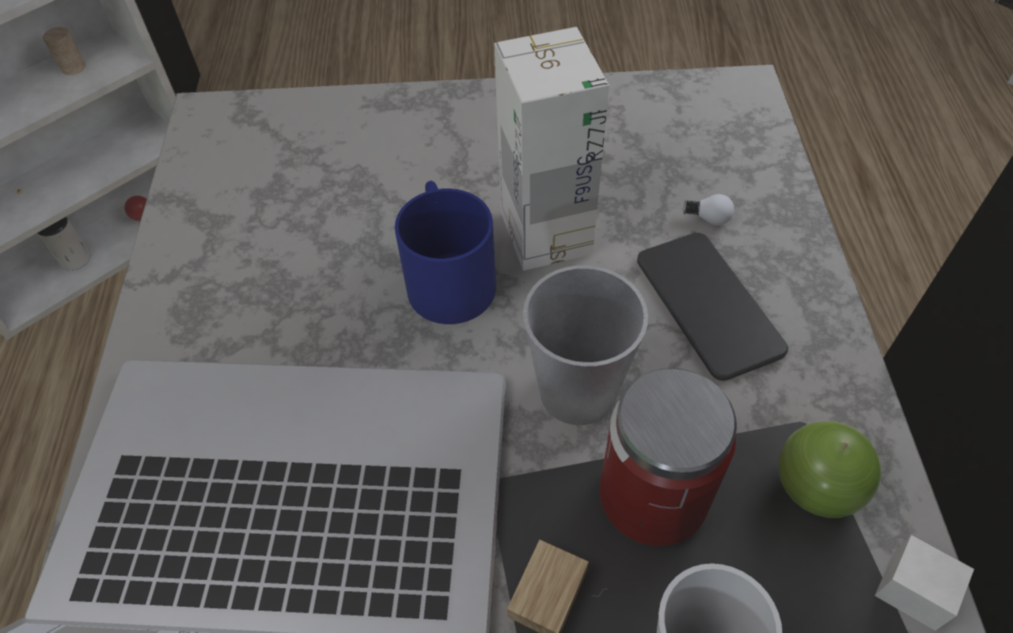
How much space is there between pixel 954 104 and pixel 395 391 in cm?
199.5

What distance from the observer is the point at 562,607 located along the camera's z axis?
555 millimetres

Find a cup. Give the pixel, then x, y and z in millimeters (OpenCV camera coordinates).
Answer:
(583, 332), at (62, 13, 663)

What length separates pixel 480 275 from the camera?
683 mm

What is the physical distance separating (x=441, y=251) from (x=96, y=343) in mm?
1268

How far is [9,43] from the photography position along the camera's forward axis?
1554 mm

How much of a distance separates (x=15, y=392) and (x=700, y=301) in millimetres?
1508

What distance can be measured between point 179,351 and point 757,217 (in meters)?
0.54

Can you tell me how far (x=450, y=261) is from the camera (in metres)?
0.65

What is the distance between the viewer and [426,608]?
1.848 feet

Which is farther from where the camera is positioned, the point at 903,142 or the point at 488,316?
the point at 903,142

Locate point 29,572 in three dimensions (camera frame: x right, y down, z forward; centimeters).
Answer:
(-83.6, 44.9, 144.8)

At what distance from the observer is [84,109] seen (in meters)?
1.74

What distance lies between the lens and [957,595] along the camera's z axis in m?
0.54

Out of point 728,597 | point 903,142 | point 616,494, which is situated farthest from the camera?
point 903,142

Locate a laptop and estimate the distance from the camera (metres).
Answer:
(281, 504), 0.611 metres

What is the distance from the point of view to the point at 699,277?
2.401 feet

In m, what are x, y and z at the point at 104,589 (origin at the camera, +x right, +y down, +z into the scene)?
(-0.280, 0.190, 0.576)

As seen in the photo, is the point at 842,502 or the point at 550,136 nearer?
the point at 842,502
